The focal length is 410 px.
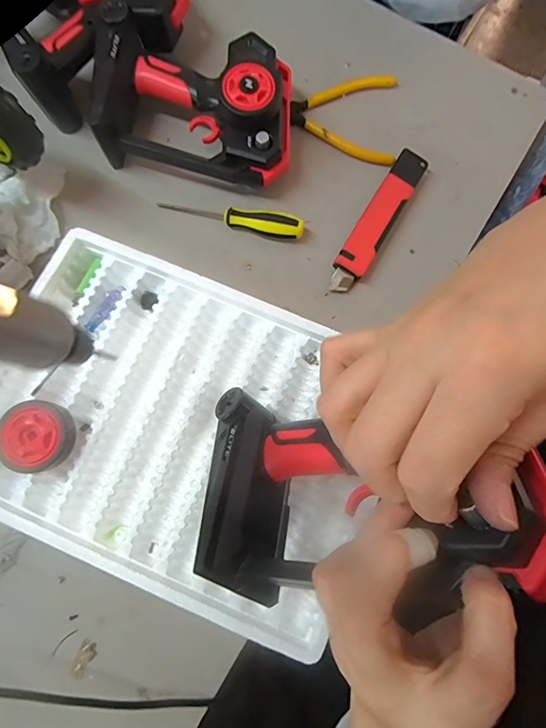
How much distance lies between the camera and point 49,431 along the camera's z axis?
1.105ft

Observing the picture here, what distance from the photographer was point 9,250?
410 mm

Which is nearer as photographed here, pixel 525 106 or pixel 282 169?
pixel 282 169

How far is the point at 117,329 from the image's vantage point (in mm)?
384

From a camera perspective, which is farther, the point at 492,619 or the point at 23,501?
the point at 23,501

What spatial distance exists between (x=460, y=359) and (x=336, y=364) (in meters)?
0.056

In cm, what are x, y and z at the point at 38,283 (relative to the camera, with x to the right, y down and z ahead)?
(-21.2, -7.3, 37.2)

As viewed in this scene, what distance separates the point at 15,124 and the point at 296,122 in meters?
0.274

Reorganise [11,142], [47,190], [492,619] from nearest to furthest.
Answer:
[492,619], [11,142], [47,190]

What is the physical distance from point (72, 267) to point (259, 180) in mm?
200

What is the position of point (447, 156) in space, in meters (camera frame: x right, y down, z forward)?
(0.191, -0.228, 0.455)

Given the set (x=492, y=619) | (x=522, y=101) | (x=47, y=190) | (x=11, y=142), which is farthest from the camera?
(x=522, y=101)

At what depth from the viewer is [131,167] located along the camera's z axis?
0.439 m

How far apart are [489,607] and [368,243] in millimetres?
335

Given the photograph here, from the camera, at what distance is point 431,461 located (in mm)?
135

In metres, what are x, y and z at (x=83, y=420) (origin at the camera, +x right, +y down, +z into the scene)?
(-0.171, 0.051, 0.373)

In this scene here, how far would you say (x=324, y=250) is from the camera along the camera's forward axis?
0.431 meters

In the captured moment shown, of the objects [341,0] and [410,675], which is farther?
[341,0]

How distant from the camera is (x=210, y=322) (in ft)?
1.318

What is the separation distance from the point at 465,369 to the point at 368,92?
0.454 m

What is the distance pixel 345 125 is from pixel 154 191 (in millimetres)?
222

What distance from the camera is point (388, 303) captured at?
16.84 inches

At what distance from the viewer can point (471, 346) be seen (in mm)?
134
